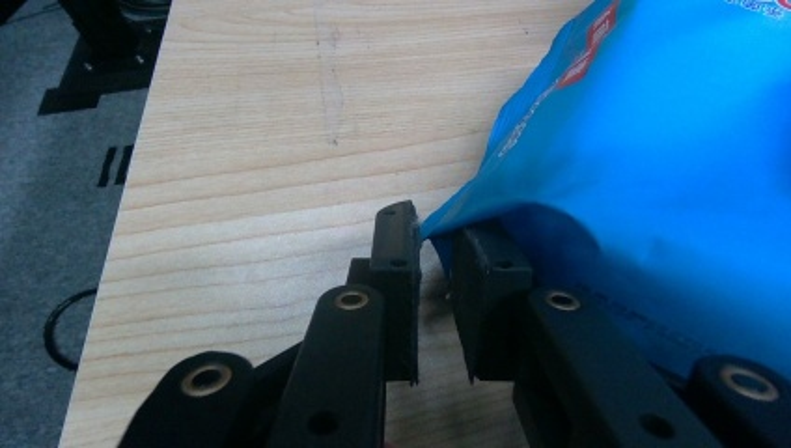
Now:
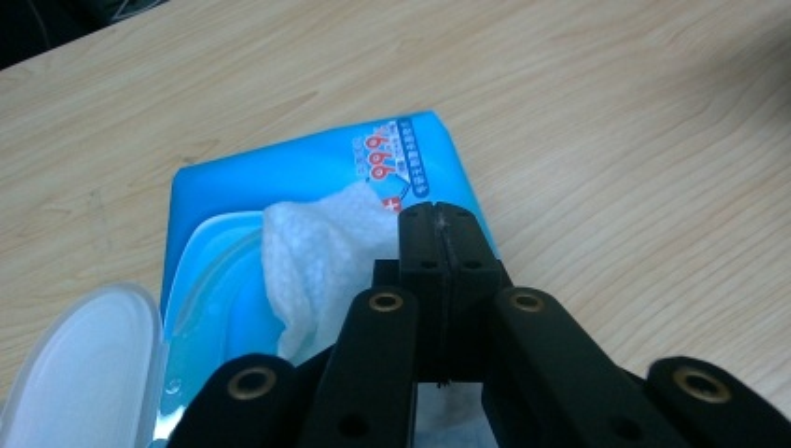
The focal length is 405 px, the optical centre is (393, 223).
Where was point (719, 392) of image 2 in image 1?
on the gripper
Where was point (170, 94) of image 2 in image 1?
out of view
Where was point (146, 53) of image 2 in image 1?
out of view
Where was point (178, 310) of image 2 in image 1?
out of view
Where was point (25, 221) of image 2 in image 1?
out of view
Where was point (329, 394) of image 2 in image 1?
on the gripper
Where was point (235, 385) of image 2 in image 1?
on the gripper
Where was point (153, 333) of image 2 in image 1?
out of view
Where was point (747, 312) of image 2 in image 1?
out of view
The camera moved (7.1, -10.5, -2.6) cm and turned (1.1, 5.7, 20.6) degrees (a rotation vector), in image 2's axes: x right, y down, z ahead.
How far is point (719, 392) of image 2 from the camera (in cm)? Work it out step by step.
Same point in image 1: it moves with the camera, so can't triangulate
Depth ≈ 5.4 cm
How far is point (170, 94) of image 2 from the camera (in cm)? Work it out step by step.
Same point in image 1: out of view, so can't triangulate
Depth ≈ 29.6 cm
